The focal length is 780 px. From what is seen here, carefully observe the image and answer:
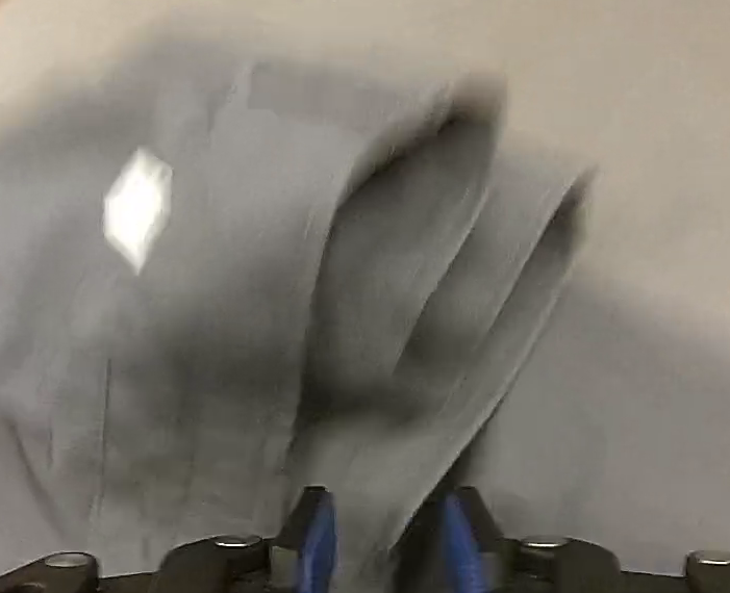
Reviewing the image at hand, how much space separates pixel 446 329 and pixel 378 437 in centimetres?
3.2

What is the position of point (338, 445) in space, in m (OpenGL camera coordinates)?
(-0.006, -0.036, -0.184)

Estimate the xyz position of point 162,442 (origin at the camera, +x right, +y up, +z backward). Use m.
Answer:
(-0.047, -0.033, -0.173)

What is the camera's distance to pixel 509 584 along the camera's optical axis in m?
0.10

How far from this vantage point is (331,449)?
18.3 cm

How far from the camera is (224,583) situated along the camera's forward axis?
0.09 meters

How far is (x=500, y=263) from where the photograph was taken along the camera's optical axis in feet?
0.65

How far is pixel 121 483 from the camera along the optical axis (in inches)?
6.79

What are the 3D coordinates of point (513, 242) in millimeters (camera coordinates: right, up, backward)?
(39, 14, -201)

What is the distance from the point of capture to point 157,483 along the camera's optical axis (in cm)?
17.1

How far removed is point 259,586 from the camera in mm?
94

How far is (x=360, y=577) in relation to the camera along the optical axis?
0.16 metres

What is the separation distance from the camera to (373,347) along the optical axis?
0.18 metres
